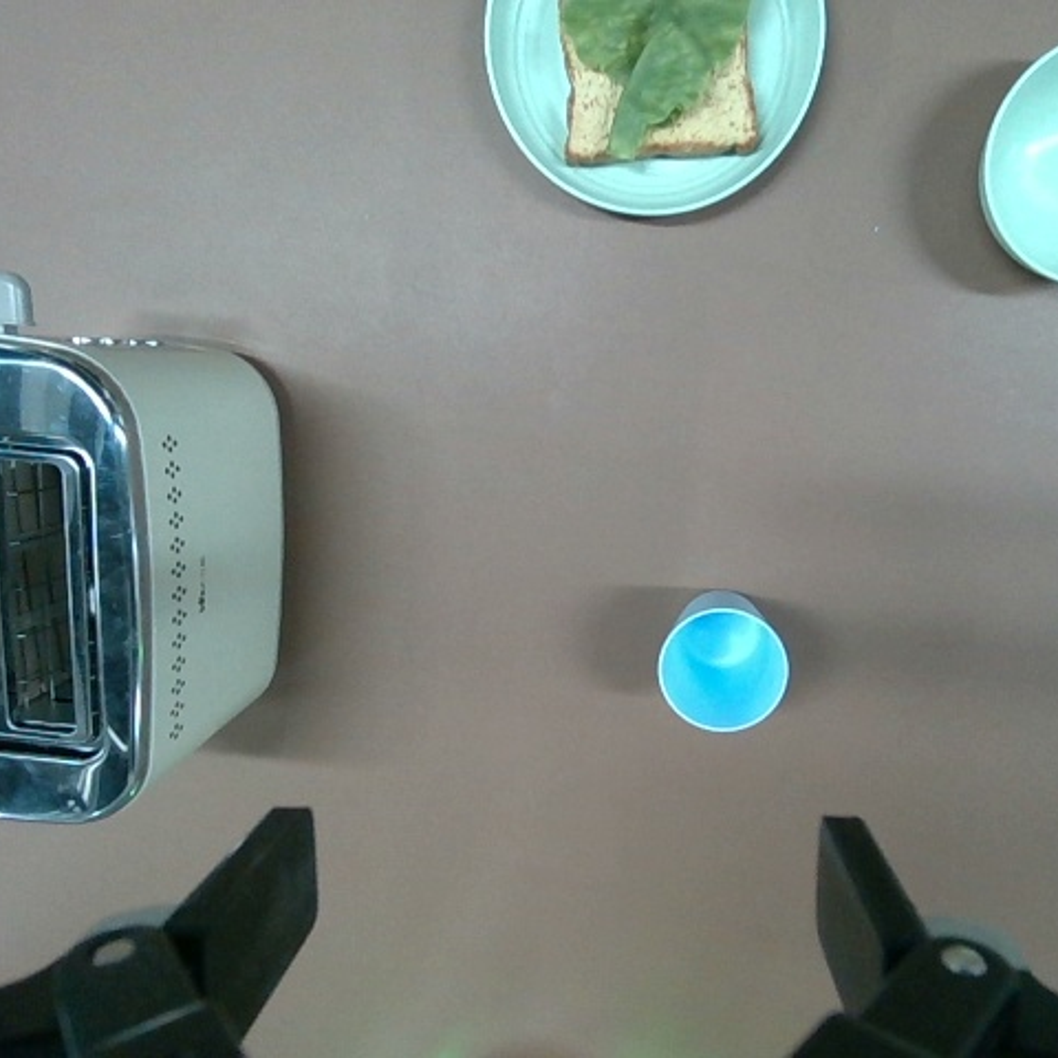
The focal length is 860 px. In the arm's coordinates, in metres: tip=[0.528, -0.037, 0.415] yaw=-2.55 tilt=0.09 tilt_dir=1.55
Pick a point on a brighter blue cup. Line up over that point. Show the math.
Brighter blue cup: at (726, 671)
Where the gripper would land: (639, 530)
Error right in the picture ≈ 0.058 m
Error up in the picture ≈ -0.097 m
Picture right, in the arm's axes = (cos(yaw), sin(yaw)) = (cos(-2.55), sin(-2.55)) = (-0.830, -0.558)
Picture up, in the arm's axes = (-sin(yaw), cos(yaw)) = (0.558, -0.830)
Move = error right × picture right + error up × picture up = 0.058 × (-0.830, -0.558) + (-0.097) × (0.558, -0.830) = (-0.102, 0.048) m
New position = tip + move = (0.528, -0.037) + (-0.102, 0.048) = (0.426, 0.011) m
Length of the move = √((-0.102)² + 0.048²) = 0.113 m
Lined up to begin with (within 0.02 m)? 0.113 ≥ 0.02, so no
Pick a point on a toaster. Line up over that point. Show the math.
Toaster: at (113, 463)
Where the gripper would land: (639, 530)
Error right in the picture ≈ -0.244 m
Error up in the picture ≈ 0.062 m
Picture right, in the arm's axes = (cos(yaw), sin(yaw)) = (cos(-2.55), sin(-2.55)) = (-0.830, -0.558)
Picture up, in the arm's axes = (-sin(yaw), cos(yaw)) = (0.558, -0.830)
Move = error right × picture right + error up × picture up = -0.244 × (-0.830, -0.558) + 0.062 × (0.558, -0.830) = (0.237, 0.085) m
New position = tip + move = (0.528, -0.037) + (0.237, 0.085) = (0.765, 0.048) m
Length of the move = √(0.237² + 0.085²) = 0.252 m
Lined up to begin with (within 0.02 m)? 0.252 ≥ 0.02, so no
